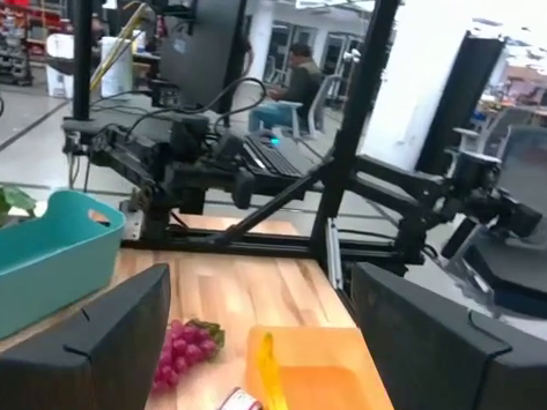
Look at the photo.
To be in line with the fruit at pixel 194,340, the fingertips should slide 6 cm to the left.
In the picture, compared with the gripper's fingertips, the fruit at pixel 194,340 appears lower.
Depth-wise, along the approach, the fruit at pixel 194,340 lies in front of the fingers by 33 cm.
